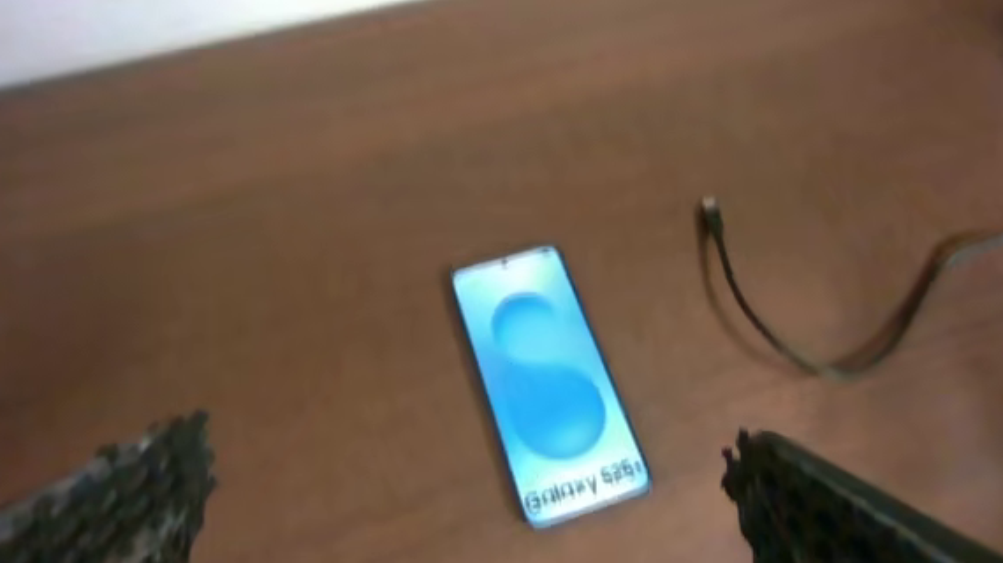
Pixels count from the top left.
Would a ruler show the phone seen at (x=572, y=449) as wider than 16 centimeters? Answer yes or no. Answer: no
